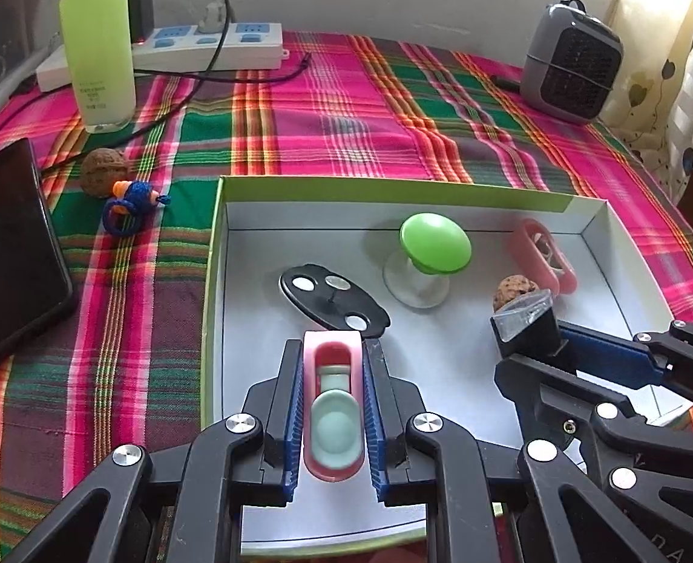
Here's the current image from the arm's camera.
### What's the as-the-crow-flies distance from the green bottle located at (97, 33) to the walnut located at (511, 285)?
11.1 inches.

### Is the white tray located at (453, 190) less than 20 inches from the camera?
Yes.

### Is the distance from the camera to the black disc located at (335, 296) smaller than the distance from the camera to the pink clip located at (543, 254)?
Yes.

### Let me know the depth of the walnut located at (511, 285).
6.4 inches.

